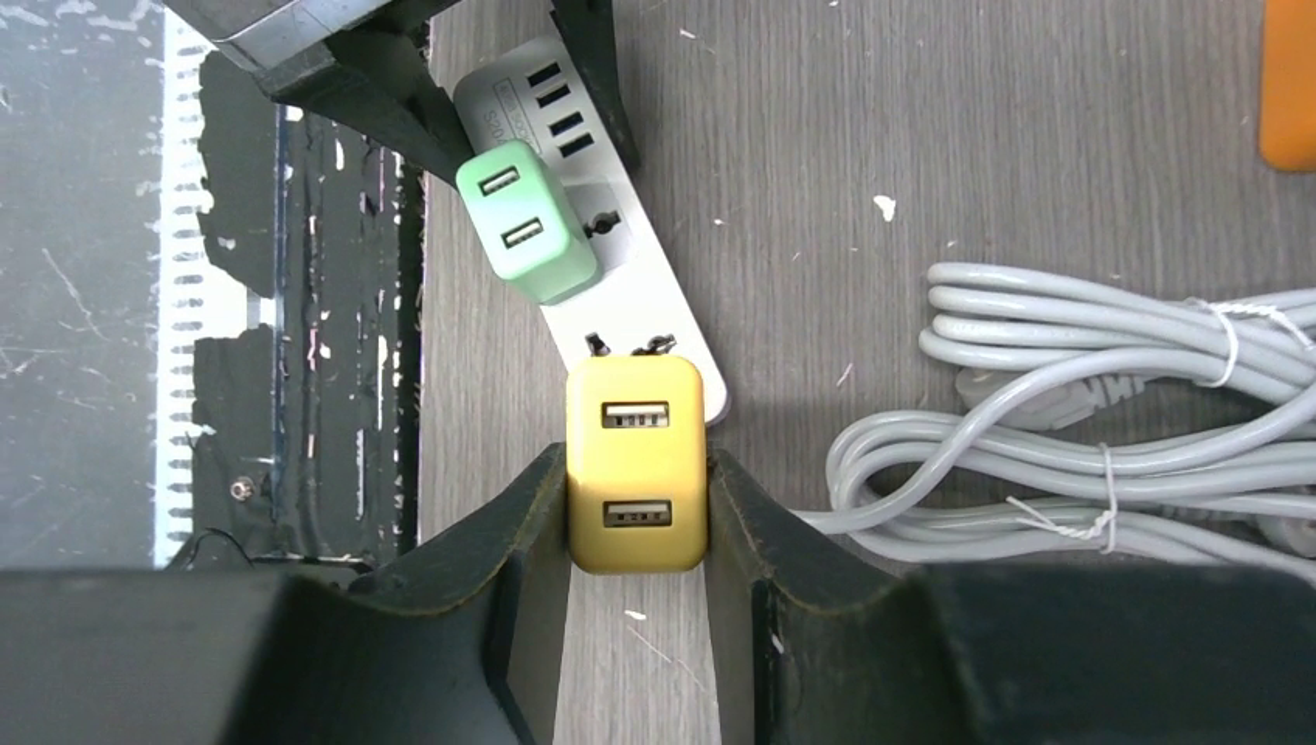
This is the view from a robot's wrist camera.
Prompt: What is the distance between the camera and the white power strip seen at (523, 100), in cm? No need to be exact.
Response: 24

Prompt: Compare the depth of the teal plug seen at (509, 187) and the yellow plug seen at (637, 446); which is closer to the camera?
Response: yellow plug

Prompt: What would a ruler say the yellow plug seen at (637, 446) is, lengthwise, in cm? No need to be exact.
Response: 4

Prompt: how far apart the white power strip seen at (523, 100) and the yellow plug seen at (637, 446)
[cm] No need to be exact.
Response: 17

